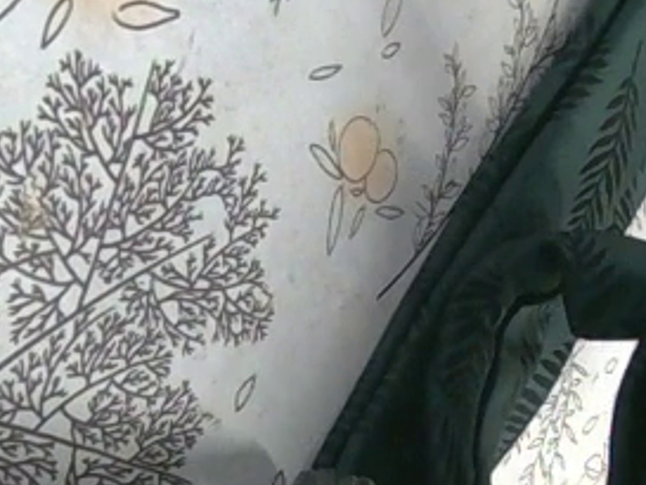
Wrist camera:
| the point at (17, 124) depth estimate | 11 cm |
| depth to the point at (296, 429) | 16 cm |
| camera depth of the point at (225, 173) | 14 cm |
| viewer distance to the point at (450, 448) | 17 cm |
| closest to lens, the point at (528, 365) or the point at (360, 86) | the point at (360, 86) |
